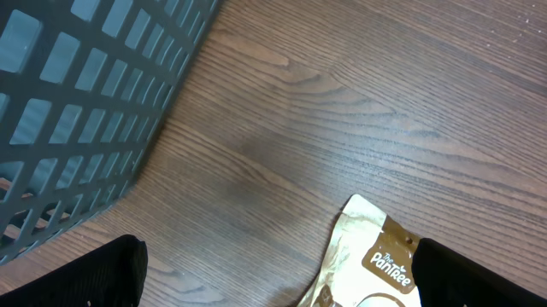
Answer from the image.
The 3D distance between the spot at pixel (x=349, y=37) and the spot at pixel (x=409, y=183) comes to 17.8 cm.
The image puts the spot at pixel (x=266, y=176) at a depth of 32.3 cm.
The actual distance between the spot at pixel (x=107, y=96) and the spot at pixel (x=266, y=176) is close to 18.0 cm.
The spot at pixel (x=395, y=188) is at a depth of 31.1 cm.
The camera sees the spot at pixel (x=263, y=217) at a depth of 32.4 cm.
